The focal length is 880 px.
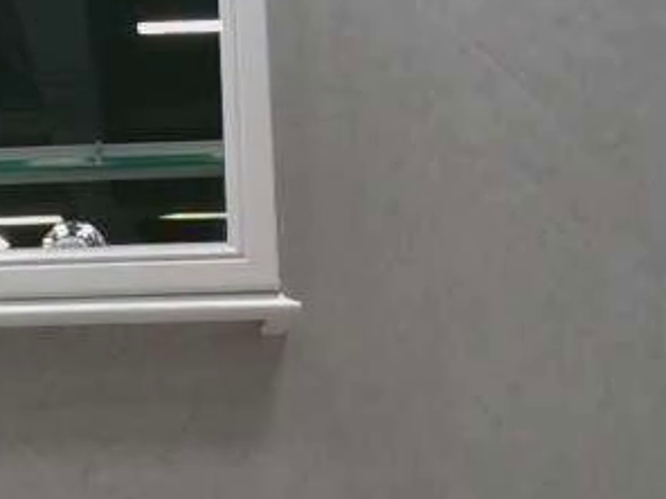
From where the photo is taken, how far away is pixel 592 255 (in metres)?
1.018

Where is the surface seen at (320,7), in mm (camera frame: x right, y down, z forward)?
(-19, -271, 1050)

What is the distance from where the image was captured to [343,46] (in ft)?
3.420

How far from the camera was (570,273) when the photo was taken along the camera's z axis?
39.76 inches

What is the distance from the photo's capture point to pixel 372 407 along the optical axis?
3.091 ft

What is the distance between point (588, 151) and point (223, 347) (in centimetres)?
45.6

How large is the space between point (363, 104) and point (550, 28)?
0.751 ft

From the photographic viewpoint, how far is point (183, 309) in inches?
32.40

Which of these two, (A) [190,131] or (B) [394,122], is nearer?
(A) [190,131]

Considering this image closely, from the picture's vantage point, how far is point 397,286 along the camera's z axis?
980mm

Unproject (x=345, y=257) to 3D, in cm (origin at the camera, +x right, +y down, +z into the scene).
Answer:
(1.0, 1.0, 98.0)

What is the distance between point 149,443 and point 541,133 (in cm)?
54.9

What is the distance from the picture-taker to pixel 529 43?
1.073 m

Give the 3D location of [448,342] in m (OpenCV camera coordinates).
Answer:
(0.120, 0.102, 0.972)

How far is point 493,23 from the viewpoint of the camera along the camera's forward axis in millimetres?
1073

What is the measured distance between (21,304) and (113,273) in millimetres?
95

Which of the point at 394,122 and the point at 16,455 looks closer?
the point at 16,455

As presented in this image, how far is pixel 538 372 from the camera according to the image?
3.207 ft

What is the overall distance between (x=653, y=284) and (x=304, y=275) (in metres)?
0.374

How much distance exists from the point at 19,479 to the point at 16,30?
47.1 cm
